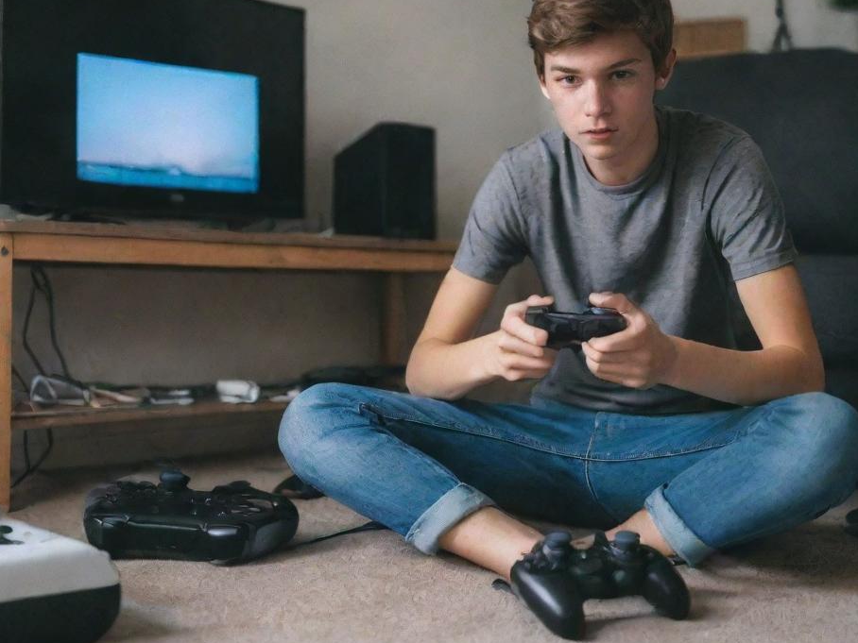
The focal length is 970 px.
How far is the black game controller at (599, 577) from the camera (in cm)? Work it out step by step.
Opposite edges: (514, 594), (672, 563)
Real span ≈ 16.6 cm
Span in pixels = √((672 - 514)² + (594 - 563)²) = 161 px
Distance = focal length × real span / span in pixels = 970 × 16.6 / 161 = 100.0 cm
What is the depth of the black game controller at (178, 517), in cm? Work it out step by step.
Opposite edges: (83, 512), (298, 523)
Real span ≈ 28.1 cm
Span in pixels = √((298 - 83)² + (523 - 512)²) = 215 px
Distance = focal length × real span / span in pixels = 970 × 28.1 / 215 = 126.8 cm
